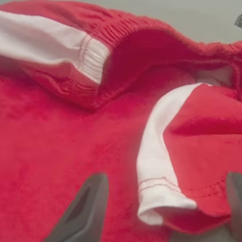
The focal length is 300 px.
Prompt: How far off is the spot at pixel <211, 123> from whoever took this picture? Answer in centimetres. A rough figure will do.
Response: 15 centimetres

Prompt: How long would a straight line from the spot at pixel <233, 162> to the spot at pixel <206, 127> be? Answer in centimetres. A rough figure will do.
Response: 3 centimetres

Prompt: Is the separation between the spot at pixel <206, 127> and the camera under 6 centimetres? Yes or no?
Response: no

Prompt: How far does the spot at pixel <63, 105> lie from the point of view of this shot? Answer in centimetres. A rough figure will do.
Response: 18 centimetres

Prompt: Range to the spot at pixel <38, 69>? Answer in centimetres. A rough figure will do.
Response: 17 centimetres

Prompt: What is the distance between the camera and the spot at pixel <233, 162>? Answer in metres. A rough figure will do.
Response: 0.13 metres

